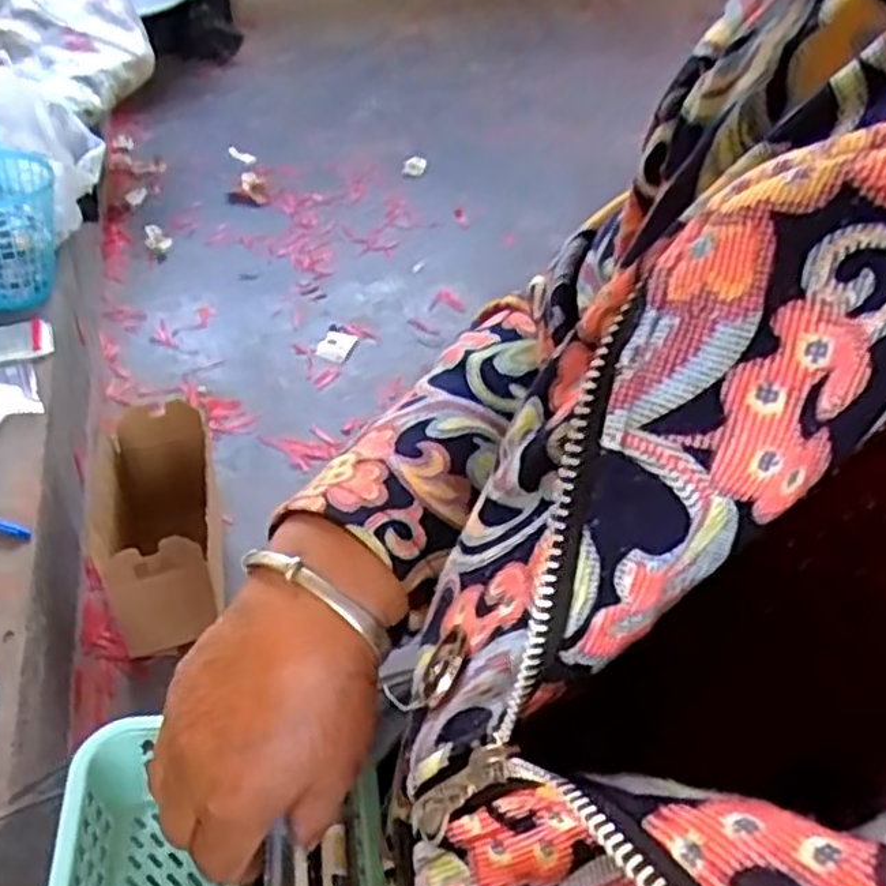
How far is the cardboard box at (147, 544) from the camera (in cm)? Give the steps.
Opposite edges: (136, 406), (176, 652)
True size ~ 27.4 cm
Apparent size = sqrt((176 - 136)**2 + (652 - 406)**2) = 249 px
Focal length ~ 870 px
Distance from the camera = focal length * true size / apparent size = 870 * 27.4 / 249 = 95.7 cm
